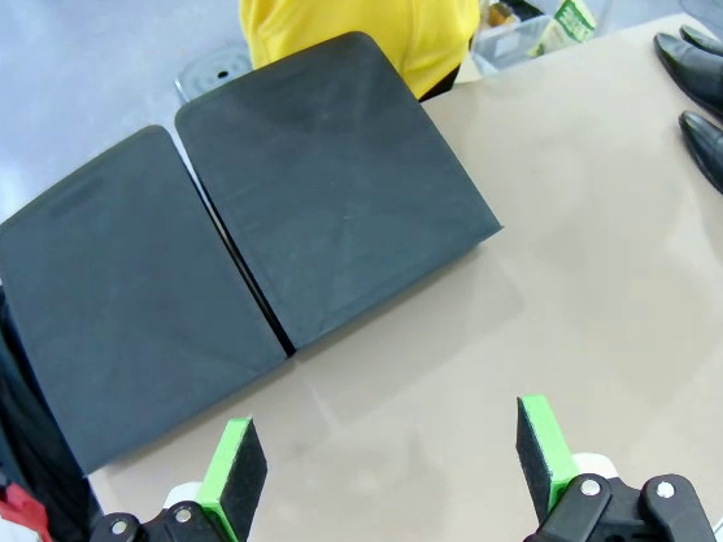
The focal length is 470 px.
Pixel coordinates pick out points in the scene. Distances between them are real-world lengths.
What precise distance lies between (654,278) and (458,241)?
0.247 meters

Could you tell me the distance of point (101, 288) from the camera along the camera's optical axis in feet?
1.212

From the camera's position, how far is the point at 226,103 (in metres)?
0.412

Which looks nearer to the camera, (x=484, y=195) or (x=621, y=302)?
(x=621, y=302)

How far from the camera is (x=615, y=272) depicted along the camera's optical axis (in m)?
0.459

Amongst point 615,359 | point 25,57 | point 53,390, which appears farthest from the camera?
point 25,57

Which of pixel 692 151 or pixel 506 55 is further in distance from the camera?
pixel 506 55

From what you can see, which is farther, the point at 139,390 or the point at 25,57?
the point at 25,57

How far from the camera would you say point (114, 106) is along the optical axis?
5.715 feet

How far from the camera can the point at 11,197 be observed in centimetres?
160.1

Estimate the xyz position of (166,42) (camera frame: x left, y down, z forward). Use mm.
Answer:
(913, -1067, 1887)

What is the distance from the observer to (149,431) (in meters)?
0.350

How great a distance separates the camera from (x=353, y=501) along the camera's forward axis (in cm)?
38.0

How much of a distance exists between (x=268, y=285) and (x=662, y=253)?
0.433 meters

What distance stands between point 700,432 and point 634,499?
43.6 centimetres

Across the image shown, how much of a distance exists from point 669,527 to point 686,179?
1.958 feet

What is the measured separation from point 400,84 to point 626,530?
42.8 cm

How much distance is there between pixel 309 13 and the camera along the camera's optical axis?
50.8 cm

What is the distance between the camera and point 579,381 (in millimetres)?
414

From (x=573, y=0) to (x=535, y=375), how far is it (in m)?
1.691

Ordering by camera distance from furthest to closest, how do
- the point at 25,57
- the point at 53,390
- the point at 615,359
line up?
1. the point at 25,57
2. the point at 615,359
3. the point at 53,390

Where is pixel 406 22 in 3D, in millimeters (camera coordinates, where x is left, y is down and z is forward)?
(-56, -328, 559)

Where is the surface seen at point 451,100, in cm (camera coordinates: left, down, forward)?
(-11.1, -21.6, 56.1)
